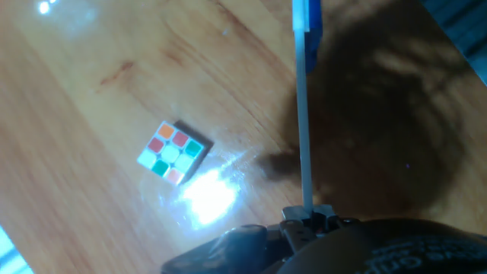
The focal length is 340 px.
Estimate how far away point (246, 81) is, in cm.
44.6
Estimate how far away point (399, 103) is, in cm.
44.5
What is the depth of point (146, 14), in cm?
45.1
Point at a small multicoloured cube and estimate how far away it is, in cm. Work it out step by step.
Position in the image: (171, 155)
Edges: (150, 140), (193, 169)
Size in pixels = sqrt((193 - 150)**2 + (169 - 140)**2) = 52 px
Actual size ~ 5.8 cm
Depth = focal length * actual size / size in pixels = 340 * 5.8 / 52 = 37.9 cm
